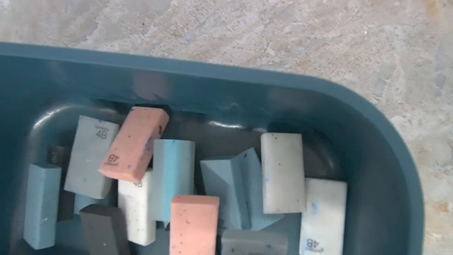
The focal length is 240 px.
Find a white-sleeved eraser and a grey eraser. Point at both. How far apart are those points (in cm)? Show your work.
White-sleeved eraser: at (323, 216), depth ≈ 14.0 cm
Grey eraser: at (103, 223), depth ≈ 14.0 cm
Offset in the image plane ≈ 12.9 cm
Depth offset = 14.0 - 14.0 = 0.0 cm
Straight-line distance = √(offset in the image plane² + depth offset²) = √(12.9² + 0.0²) = 12.9 cm
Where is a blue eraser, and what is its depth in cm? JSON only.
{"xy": [42, 175], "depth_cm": 13.8}
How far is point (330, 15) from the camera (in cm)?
15.8
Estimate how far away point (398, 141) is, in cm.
9.0
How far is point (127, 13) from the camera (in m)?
0.169
